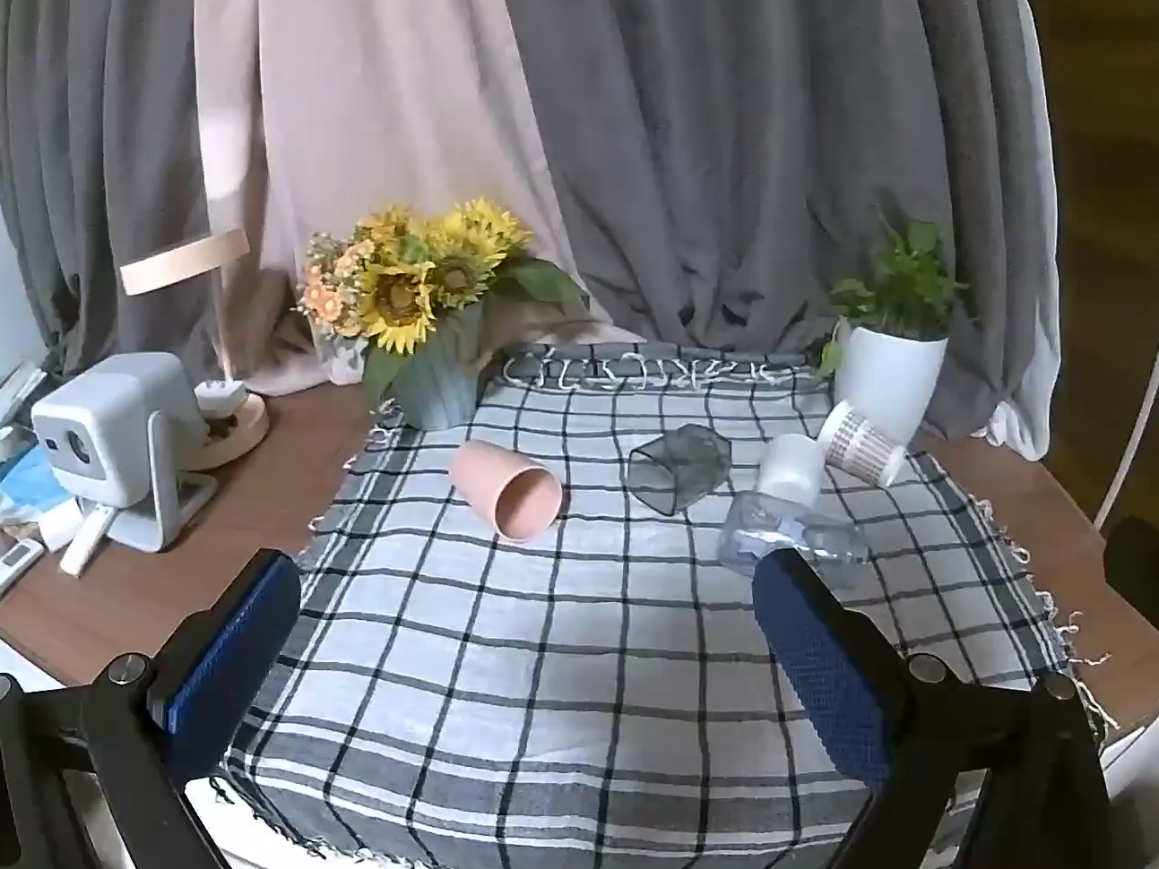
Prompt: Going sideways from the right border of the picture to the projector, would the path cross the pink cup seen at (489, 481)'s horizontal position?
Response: Yes

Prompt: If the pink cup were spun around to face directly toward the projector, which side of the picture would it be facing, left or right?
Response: Left

